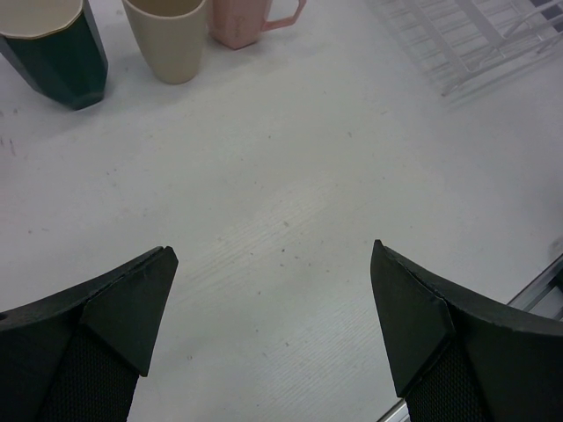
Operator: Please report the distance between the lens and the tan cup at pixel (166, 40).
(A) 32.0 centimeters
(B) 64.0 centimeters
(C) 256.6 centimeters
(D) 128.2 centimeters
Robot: (A)
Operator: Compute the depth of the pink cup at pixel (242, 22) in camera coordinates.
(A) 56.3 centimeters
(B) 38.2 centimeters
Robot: (B)
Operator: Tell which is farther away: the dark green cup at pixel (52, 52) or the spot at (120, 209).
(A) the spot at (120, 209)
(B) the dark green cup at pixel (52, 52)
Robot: (A)
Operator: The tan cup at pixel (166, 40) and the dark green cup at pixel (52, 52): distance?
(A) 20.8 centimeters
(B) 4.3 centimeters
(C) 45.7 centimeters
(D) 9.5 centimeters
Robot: (D)
